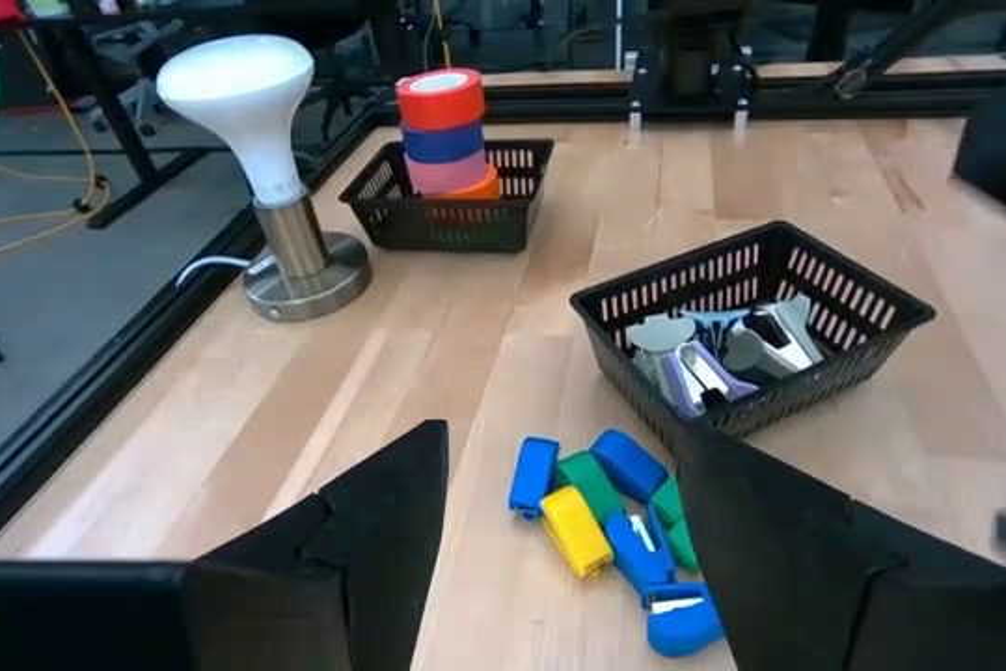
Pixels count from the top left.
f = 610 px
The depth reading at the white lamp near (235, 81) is 355 mm.
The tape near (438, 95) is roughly 59 mm across.
